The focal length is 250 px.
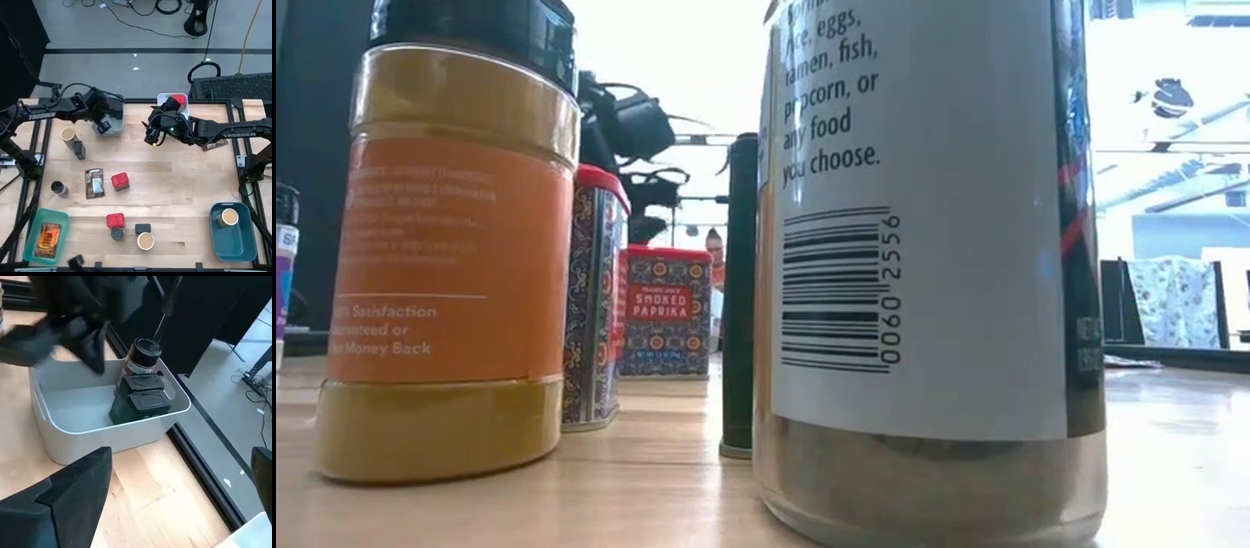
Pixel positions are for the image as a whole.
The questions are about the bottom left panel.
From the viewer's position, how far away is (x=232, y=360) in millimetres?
2611

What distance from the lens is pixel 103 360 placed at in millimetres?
318

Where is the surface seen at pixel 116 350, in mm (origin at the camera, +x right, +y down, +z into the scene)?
(-37, -122, 492)

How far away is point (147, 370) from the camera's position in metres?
0.357

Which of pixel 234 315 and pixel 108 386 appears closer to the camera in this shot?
pixel 108 386

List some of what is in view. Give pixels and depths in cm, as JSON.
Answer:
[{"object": "grey bin", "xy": [107, 408], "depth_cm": 39.5}, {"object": "jar", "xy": [143, 355], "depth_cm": 34.0}]

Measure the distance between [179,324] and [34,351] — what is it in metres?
1.459

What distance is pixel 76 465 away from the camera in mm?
84

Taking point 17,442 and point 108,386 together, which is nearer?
point 17,442

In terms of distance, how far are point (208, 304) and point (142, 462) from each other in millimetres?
1426

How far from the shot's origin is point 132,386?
32.3cm

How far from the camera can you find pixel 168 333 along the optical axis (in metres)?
1.557

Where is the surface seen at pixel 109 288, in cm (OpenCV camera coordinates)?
(-2.2, -10.9, 21.9)

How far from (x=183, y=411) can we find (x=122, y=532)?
167mm

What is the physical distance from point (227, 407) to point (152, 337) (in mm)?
901

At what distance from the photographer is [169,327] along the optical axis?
1519 mm

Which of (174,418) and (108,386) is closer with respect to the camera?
(174,418)

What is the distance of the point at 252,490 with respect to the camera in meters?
1.474
